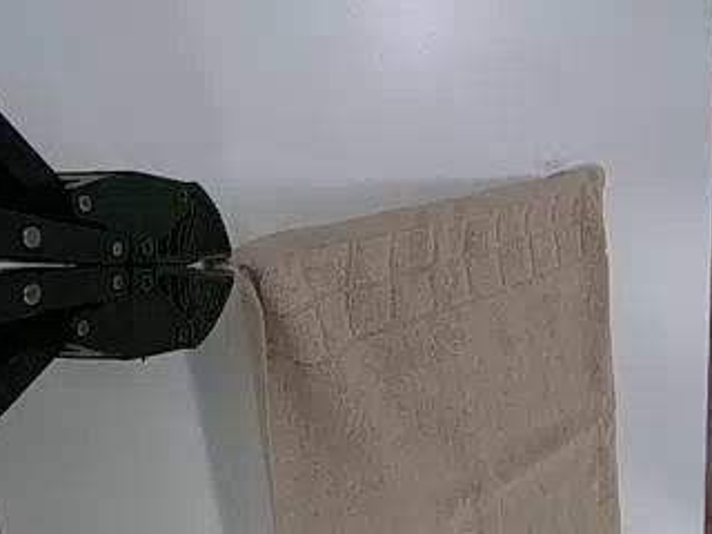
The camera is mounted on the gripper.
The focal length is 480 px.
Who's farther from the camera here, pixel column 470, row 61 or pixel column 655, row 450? pixel column 655, row 450
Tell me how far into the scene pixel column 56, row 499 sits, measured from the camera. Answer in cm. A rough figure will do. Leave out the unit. 21
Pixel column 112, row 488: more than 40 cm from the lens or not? No.
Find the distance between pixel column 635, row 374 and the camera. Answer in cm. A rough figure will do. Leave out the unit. 43
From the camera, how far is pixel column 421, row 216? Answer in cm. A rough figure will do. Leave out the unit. 28
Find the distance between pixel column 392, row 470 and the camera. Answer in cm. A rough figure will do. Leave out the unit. 29
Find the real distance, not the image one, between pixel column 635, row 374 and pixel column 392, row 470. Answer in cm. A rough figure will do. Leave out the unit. 28
